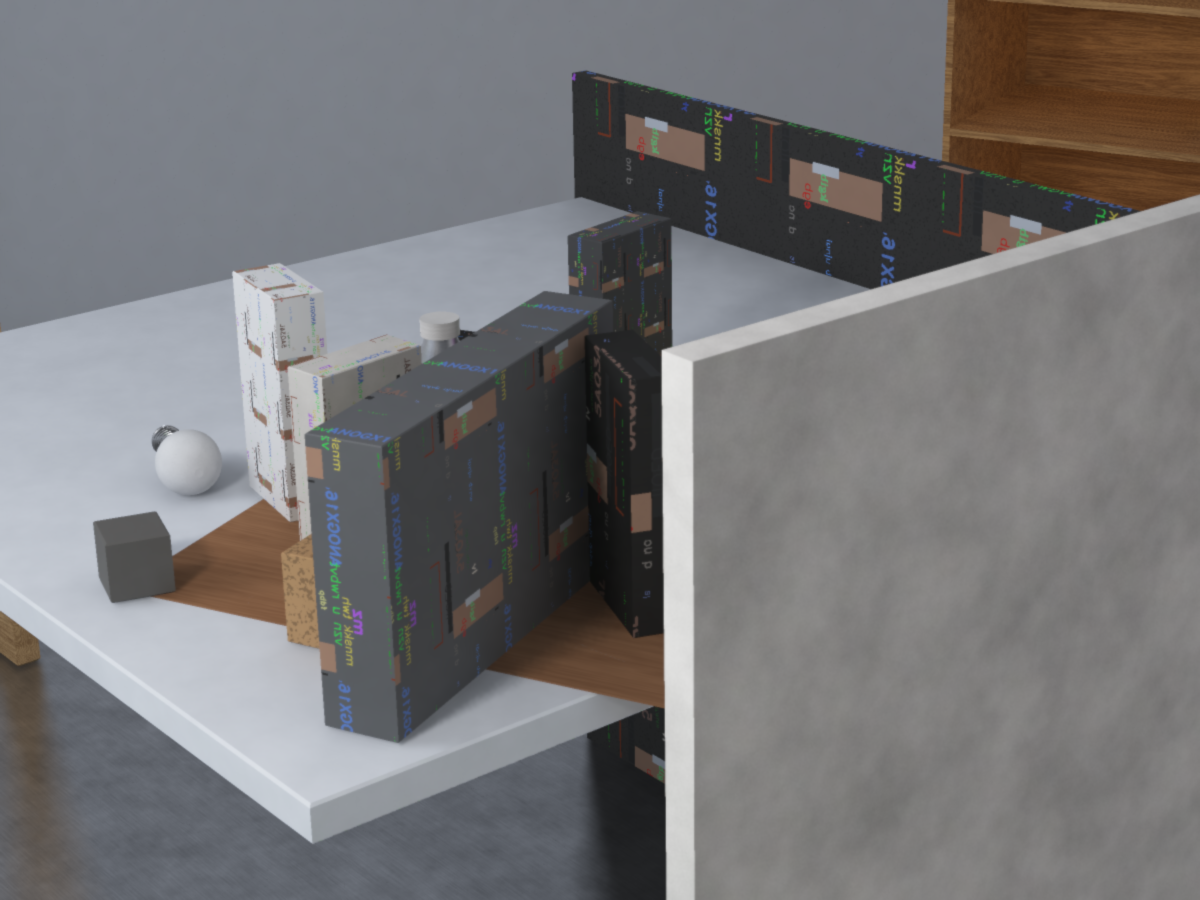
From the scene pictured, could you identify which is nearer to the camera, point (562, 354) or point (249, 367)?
point (562, 354)

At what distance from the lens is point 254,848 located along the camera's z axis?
2.678 m

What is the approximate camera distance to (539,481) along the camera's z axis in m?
1.573

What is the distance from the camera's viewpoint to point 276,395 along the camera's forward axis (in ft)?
5.742

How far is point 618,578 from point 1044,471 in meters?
0.499

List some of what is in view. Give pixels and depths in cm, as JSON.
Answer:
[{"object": "box", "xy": [266, 353], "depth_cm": 175.1}, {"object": "bulb", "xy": [186, 459], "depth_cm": 180.9}]

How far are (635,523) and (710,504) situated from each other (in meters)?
0.546

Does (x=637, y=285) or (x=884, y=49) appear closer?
(x=637, y=285)

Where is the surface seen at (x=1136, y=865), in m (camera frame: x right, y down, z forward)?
(0.304, 0.235, 1.309)

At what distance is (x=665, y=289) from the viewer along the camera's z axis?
1971 mm

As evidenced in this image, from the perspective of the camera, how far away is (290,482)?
1.769 metres

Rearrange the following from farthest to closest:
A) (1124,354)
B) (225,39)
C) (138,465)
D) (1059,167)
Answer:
(225,39) → (1059,167) → (138,465) → (1124,354)

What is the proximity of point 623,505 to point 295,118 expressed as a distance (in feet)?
9.805

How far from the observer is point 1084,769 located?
4.096 ft

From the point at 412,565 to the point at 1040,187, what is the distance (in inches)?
35.89

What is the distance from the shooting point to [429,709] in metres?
1.482

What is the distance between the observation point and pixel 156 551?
1.650 meters

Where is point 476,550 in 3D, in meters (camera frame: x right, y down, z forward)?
(-0.080, 0.065, 1.506)
